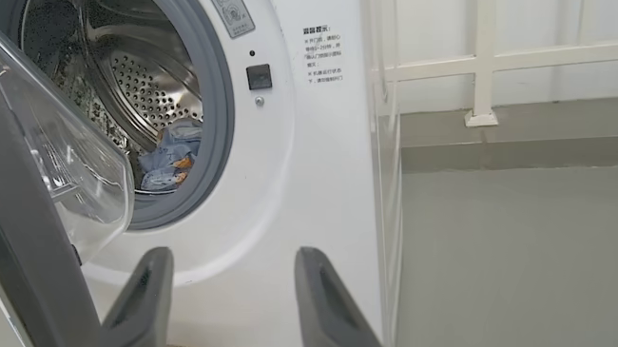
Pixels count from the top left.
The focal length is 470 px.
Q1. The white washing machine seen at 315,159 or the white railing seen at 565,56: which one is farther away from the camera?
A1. I'd go with the white railing.

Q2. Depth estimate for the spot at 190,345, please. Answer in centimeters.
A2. About 56.7 centimeters from the camera.

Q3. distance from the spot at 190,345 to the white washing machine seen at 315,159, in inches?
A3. Best guess: 12.5 inches.

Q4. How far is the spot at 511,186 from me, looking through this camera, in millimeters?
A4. About 1082 millimeters from the camera.

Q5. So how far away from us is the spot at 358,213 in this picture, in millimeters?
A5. Around 430 millimeters.

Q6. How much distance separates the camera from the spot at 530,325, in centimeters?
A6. 70.6 centimeters or so.

